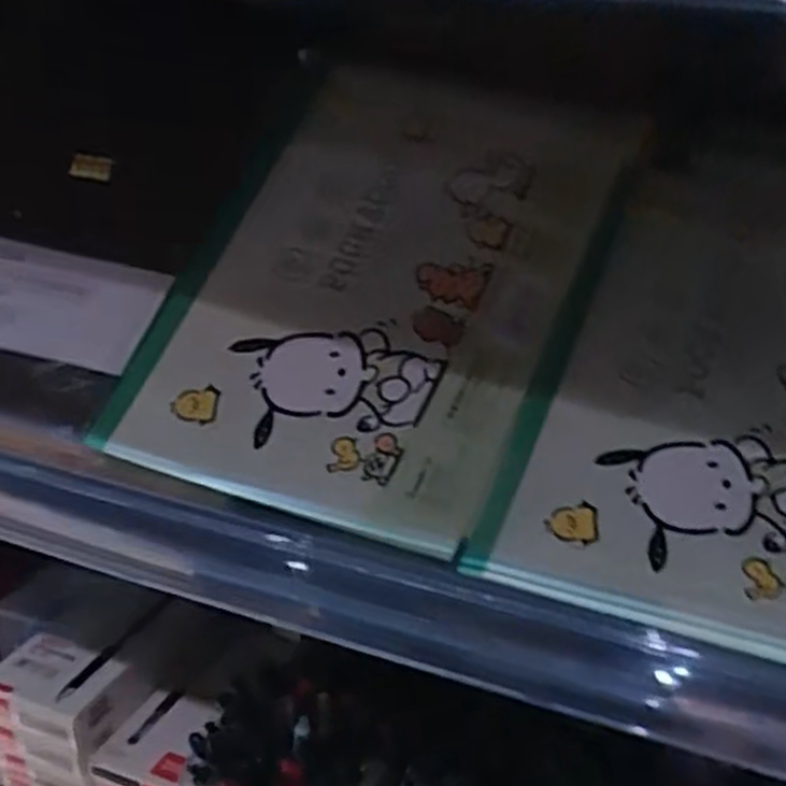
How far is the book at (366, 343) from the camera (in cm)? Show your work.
Edge pixels: (454, 86), (271, 506)
Actual size ≈ 22.4 cm
Apparent size = √((454 − 271)² + (506 − 86)²) = 458 px
Focal length ≈ 850 px
Depth = focal length × actual size / apparent size = 850 × 22.4 / 458 = 41.6 cm
